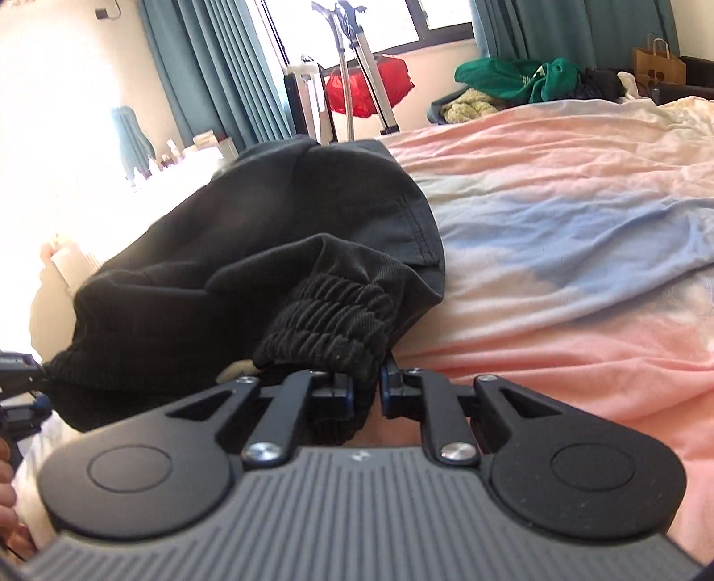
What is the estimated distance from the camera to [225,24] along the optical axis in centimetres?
138.5

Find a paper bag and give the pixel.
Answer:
[658, 62]

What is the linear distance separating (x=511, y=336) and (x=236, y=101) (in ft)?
6.692

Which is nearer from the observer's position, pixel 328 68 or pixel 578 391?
pixel 578 391

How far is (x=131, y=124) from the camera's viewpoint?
1.393 m

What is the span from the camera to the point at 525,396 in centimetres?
7.6

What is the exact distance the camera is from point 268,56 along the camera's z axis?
4.999 ft

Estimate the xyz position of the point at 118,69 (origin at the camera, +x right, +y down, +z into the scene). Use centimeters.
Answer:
(-147.2, -125.6, 128.4)

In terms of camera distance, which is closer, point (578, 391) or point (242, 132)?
point (578, 391)

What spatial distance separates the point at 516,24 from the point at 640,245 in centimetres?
160.8

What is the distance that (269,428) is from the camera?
6.4cm

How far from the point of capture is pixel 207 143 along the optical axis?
1697mm

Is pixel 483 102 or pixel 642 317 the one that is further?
pixel 483 102

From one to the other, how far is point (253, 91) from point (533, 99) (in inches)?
58.35

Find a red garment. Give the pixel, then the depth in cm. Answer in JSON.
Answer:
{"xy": [359, 92], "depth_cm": 123.4}

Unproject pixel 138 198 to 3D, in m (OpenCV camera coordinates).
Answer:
(-0.961, -0.337, 1.154)

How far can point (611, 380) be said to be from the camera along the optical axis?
139 millimetres

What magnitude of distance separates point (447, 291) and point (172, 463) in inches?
9.36

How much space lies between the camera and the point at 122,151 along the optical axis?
4.514ft
